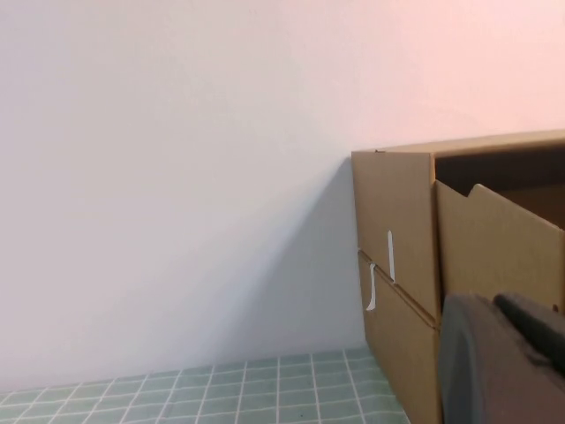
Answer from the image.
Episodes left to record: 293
**Question:** how much further is point (86, 321) than point (316, 391) from the cam
**Answer:** 0.11m

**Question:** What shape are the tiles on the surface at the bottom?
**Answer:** Four-sided, laid in a grid

**Question:** Need the closer of the point at (397, 230) and the pale wall at (177, 176) to the camera.
**Answer:** the point at (397, 230)

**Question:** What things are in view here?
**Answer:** A pale wall, a brown box-like structure, a greenish-grey tiled surface and a blurry dark shape at the lower right.

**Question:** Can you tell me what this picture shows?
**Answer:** A brown, box-like structure with an open compartment stands on a tiled surface in front of a plain pale wall, with a blurry dark shape in the lower right corner.

**Question:** Out of point (475, 400) and point (442, 49), which is closer in?
**Answer:** point (475, 400)

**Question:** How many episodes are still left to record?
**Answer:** 293 episodes

